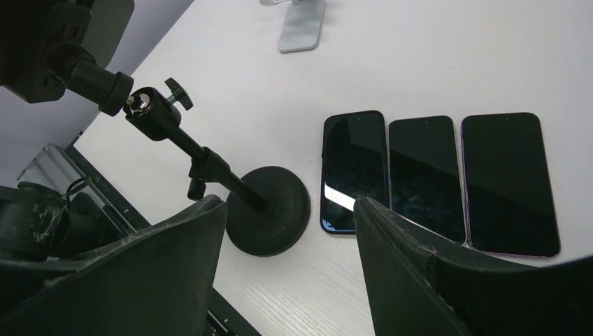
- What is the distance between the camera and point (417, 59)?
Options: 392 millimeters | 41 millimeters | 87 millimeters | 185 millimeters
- 392 millimeters
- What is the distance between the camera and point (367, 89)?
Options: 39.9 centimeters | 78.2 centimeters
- 39.9 centimeters
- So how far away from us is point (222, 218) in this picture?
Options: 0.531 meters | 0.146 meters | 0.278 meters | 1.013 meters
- 0.146 meters
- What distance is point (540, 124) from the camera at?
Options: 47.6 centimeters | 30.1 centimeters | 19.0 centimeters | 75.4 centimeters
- 30.1 centimeters
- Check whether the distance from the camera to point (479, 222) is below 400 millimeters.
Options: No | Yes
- Yes
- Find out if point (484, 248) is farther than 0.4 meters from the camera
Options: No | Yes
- No
